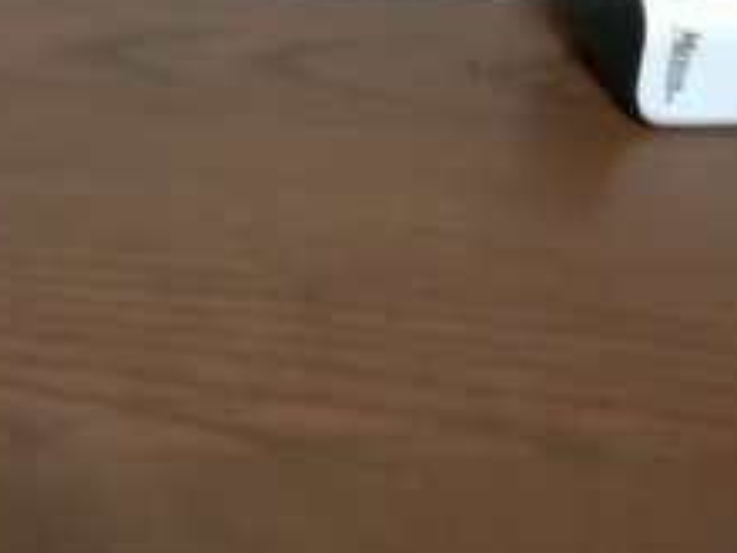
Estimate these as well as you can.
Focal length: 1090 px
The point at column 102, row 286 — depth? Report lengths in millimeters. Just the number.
379
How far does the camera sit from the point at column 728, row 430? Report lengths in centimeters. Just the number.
36.9
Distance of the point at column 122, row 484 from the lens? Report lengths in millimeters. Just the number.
313
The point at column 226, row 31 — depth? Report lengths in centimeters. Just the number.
55.0
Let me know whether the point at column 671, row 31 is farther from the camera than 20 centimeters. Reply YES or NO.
YES
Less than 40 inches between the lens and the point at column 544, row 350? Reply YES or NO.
YES
